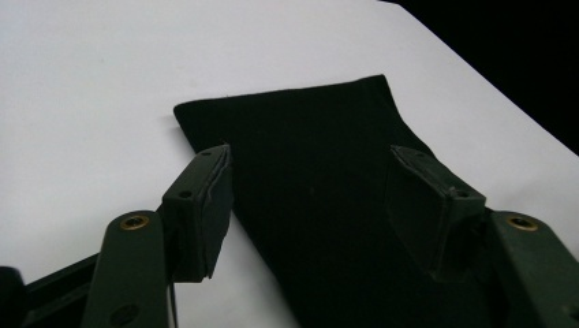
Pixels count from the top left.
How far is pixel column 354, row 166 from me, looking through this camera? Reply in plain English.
That's 22.3 cm.
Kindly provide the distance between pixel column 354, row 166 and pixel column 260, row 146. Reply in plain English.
Straight line: 7.3 cm.
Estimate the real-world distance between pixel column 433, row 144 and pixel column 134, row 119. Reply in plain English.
approx 25.9 cm
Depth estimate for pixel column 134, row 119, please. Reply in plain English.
It's roughly 19.0 cm from the lens.
